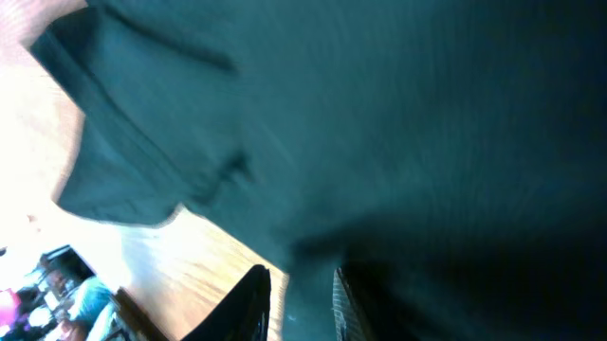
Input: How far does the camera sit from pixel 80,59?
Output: Roughly 17.1 cm from the viewpoint.
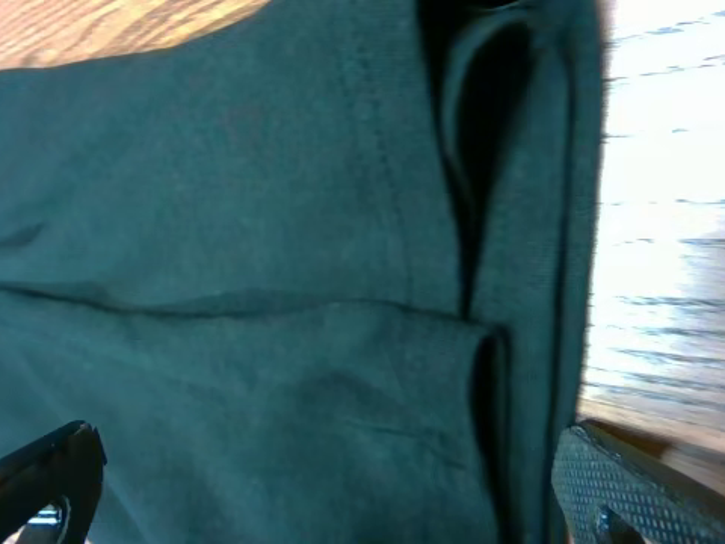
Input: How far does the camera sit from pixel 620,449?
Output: Roughly 8.2 cm from the viewpoint.
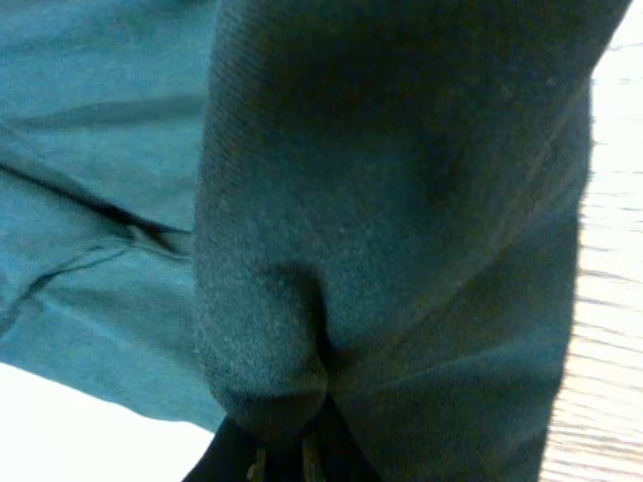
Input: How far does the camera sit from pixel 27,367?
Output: Roughly 20.2 cm from the viewpoint.
